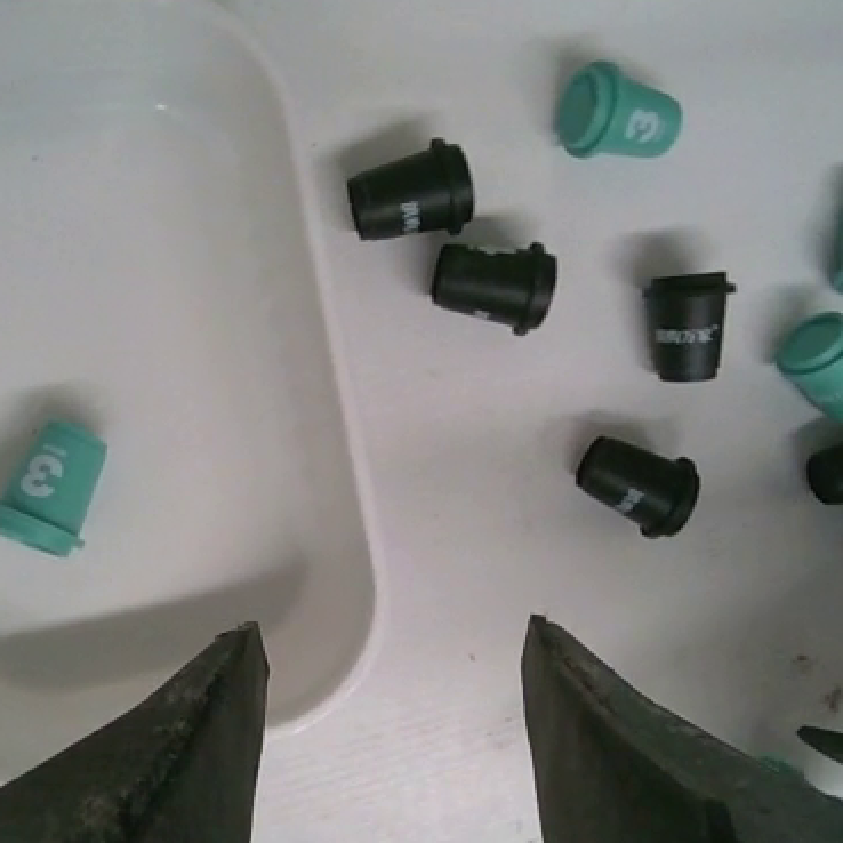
What's the z-distance of the translucent green cup near (617, 117) from the camera? 0.341 meters
Let me know the length of the translucent green cup near (617, 117). 0.047 meters
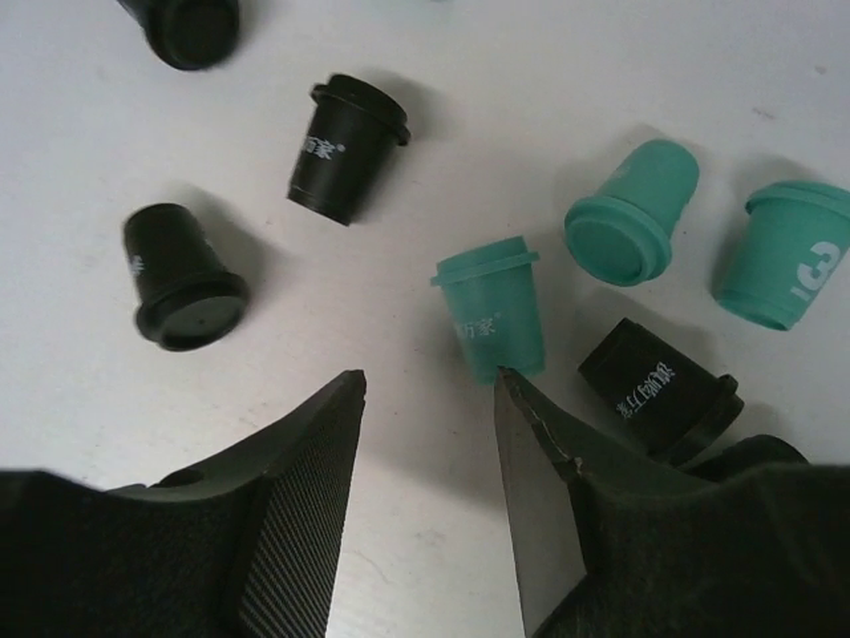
What's the z-distance of the black coffee capsule near (193, 298) from the camera? 0.159 meters
Let me know the length of the black coffee capsule near (193, 298). 0.048 meters
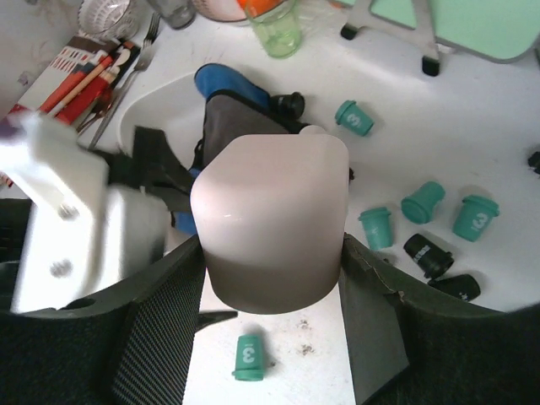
What's the z-distance of the fork from the camera? 0.581 meters
Let me know the length of the green cup near (478, 210). 0.046 meters
